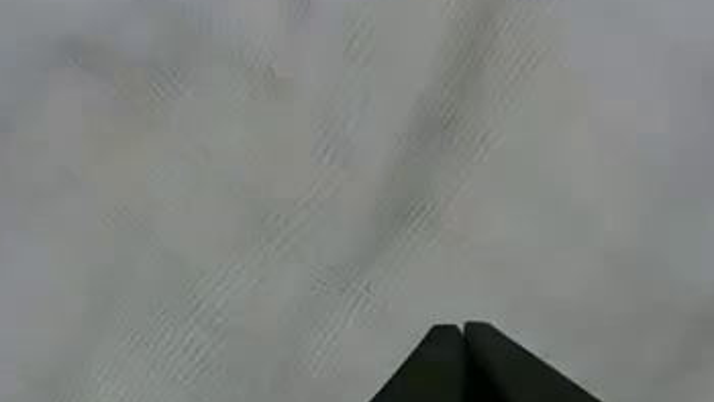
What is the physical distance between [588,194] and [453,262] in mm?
35

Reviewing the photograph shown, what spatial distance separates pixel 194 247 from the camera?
0.515ft

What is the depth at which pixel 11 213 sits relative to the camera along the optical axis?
160mm

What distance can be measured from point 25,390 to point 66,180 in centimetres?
5.2

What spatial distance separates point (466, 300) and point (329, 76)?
0.061m

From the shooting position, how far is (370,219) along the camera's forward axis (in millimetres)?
154

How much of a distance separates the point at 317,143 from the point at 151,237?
4.5 cm

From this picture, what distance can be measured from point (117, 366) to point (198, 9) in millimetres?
87

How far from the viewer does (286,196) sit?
156mm

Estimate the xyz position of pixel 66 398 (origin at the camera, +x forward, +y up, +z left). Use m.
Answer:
(0.157, -0.048, 0.070)

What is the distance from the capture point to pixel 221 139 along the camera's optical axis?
0.158 metres

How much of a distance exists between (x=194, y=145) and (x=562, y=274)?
0.298 feet

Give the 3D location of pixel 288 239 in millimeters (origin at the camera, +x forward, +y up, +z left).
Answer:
(155, -9, 16)

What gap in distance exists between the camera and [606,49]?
0.497 ft

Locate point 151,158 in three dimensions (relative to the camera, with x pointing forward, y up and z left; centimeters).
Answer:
(15.9, 1.0, 4.8)

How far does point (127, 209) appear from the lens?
15.9cm

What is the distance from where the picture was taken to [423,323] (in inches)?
5.98

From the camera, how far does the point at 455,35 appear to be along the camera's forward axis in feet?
0.507
